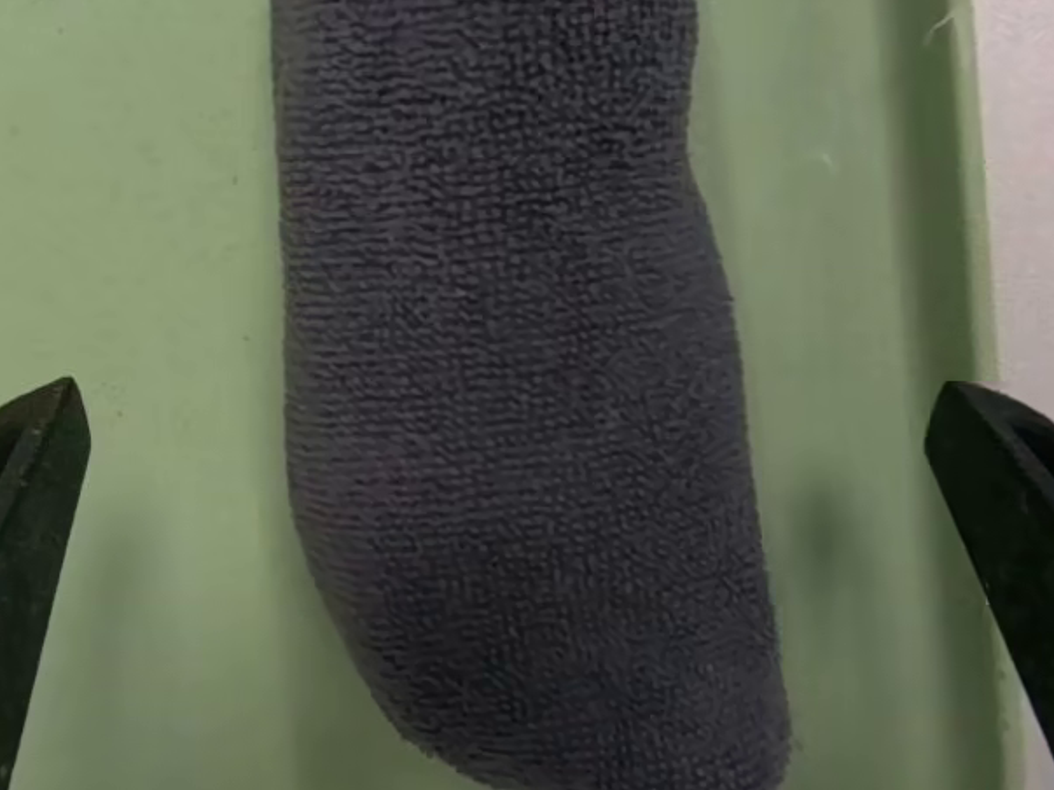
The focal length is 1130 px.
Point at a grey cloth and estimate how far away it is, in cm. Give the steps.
Location: (516, 387)
Endpoints: (287, 360), (728, 302)
Apparent span = √((728 - 287)² + (360 - 302)²) = 445 px
Actual span ≈ 5.2 cm
Distance from the camera = focal length × actual span / apparent span = 1130 × 5.2 / 445 = 13.2 cm
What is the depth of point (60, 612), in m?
0.186
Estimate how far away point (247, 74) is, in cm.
16.8
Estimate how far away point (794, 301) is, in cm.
15.9
